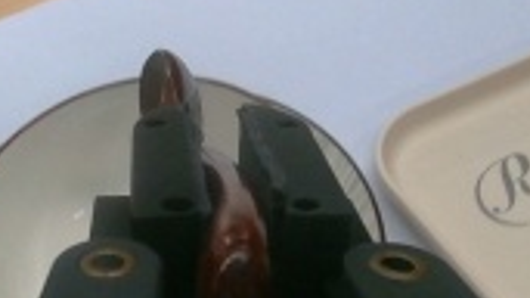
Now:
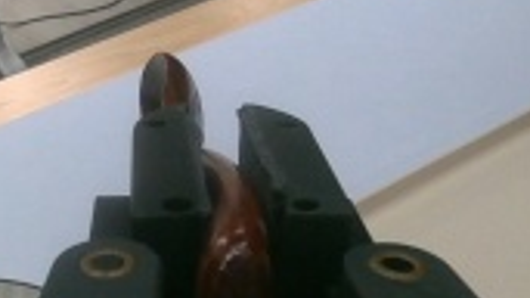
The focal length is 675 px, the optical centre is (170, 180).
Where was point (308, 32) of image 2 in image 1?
out of view
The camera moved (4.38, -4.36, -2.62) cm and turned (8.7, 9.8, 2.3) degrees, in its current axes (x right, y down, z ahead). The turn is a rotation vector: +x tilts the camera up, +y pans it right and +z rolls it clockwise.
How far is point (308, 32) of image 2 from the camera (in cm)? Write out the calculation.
Same point in image 1: out of view, so can't triangulate
Depth by eye ≈ 53.0 cm
